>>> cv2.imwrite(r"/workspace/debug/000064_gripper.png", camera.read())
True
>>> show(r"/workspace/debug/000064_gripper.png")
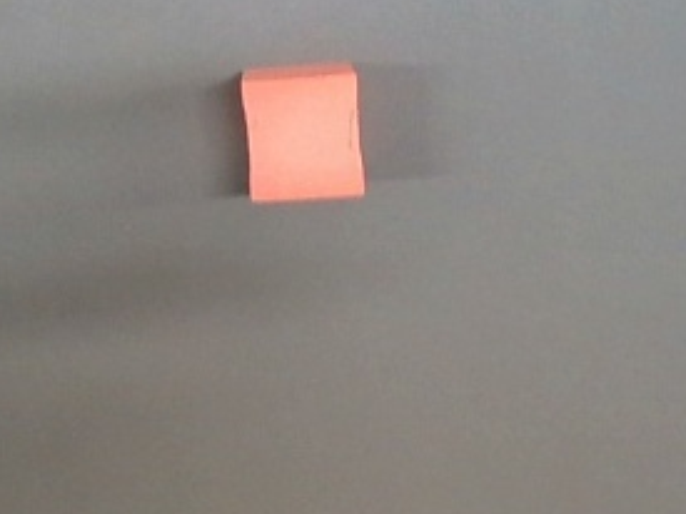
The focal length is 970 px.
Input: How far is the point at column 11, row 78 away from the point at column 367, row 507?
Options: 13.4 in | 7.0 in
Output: 13.4 in
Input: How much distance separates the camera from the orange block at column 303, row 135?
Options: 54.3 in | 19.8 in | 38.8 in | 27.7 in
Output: 19.8 in
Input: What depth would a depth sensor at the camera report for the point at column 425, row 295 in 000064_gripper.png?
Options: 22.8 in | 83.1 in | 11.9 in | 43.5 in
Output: 22.8 in
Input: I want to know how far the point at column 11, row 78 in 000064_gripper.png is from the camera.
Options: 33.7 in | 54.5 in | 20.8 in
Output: 20.8 in
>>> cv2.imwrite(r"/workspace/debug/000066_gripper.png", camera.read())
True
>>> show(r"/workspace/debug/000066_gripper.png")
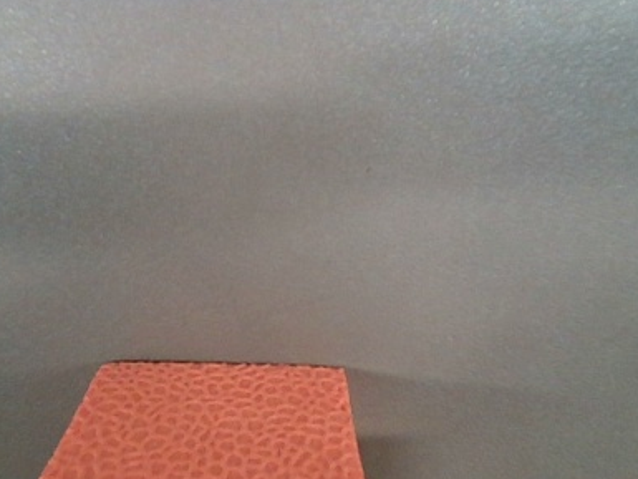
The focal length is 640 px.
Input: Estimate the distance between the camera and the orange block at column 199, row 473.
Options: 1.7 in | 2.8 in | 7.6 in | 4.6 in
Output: 4.6 in
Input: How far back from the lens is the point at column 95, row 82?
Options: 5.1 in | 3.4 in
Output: 5.1 in
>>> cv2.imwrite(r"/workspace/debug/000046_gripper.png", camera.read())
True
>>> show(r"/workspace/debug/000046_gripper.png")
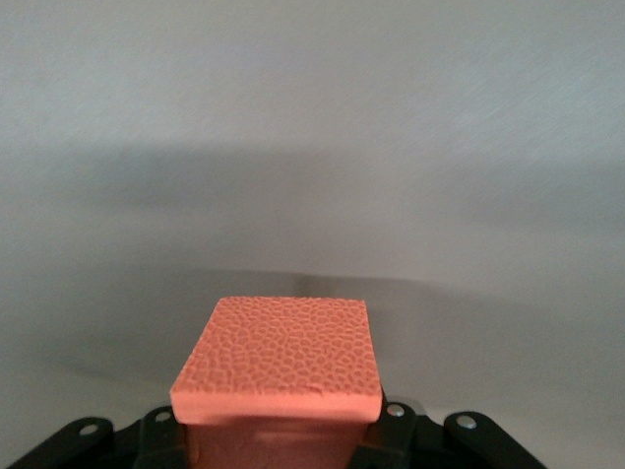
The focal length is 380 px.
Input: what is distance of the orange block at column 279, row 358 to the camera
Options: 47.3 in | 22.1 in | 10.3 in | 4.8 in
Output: 4.8 in
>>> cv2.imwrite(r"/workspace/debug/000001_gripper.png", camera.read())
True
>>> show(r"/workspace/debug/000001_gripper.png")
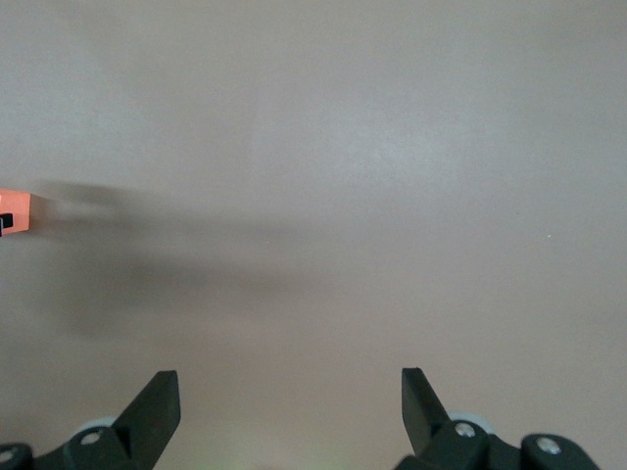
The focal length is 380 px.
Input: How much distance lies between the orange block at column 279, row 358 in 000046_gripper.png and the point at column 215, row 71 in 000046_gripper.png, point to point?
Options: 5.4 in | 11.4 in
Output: 5.4 in
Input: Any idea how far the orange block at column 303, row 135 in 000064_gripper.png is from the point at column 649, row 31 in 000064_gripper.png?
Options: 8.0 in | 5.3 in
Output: 8.0 in
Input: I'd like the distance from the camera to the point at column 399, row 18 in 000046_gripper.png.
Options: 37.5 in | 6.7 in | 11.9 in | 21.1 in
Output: 6.7 in
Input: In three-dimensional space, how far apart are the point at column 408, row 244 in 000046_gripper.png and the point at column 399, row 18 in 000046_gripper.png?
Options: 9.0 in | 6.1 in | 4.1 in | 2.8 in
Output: 4.1 in
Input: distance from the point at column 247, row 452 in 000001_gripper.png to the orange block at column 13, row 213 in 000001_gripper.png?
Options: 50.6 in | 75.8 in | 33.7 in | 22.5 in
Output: 22.5 in
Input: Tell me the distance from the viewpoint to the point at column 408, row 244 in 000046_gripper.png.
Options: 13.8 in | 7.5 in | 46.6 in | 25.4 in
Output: 7.5 in
